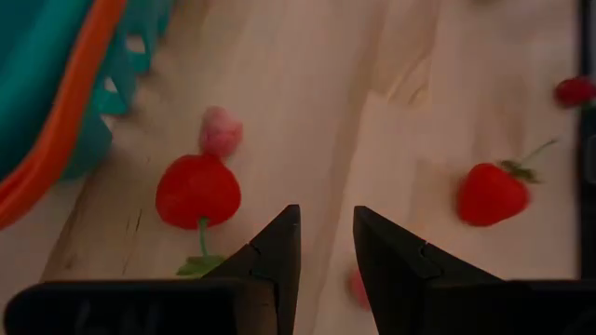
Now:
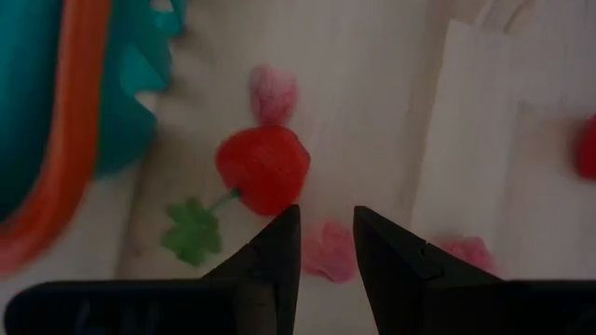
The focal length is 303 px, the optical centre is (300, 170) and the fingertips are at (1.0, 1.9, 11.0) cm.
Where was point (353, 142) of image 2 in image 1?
[285, 181]
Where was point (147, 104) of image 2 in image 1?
[108, 124]
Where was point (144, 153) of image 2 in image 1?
[94, 168]
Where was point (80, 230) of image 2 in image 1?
[10, 238]
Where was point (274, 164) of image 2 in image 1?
[214, 187]
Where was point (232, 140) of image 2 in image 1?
[178, 162]
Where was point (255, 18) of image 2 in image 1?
[214, 68]
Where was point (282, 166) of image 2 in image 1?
[221, 190]
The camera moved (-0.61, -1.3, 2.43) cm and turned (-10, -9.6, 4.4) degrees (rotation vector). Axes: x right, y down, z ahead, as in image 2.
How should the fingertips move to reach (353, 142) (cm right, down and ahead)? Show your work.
Same point in image 1: (285, 181)
Lens distortion: small
With the camera's turn undone = (285, 181) rotated by (10, 9.6, -4.4) degrees = (335, 127)
Parallax in x = 335 - 353 = -18 px
Pixels from centre = 335 - 300 = 35 px
Depth = (focal length * move right - pixels from centre * move ahead) / parallax = (303 * (-0.61) - 35 * 2.43) / (-18) = (-184.83 - 85.05) / (-18) = -269.88 / (-18) = 15.0 cm
Right of the camera = (x - centre x) * depth / focal length = (353 - 300) * 15.0 / 303 = 2.6 cm
Down from the camera = (y - centre y) * depth / focal length = (142 - 170) * 15.0 / 303 = -1.4 cm
From the fingertips = (right, down, depth) - fingertips = (2.6, -1.4, 15.0) - (1.0, 1.9, 11.0) = (1.6, -3.3, 4.0) cm
Between the fingers? no
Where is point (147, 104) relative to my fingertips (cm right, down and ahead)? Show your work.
Same point in image 1: (108, 124)
Lens distortion: small, but the shift is too small to rely on once the turn is undone
Depth ≈ 14.6 cm
Right of the camera = (x - centre x) * depth / focal length = (147 - 300) * 14.6 / 303 = -7.4 cm
Down from the camera = (y - centre y) * depth / focal length = (104 - 170) * 14.6 / 303 = -3.2 cm
From the fingertips = (right, down, depth) - fingertips = (-7.4, -3.2, 14.6) - (1.0, 1.9, 11.0) = (-8.4, -5.1, 3.6) cm
Between the fingers? no
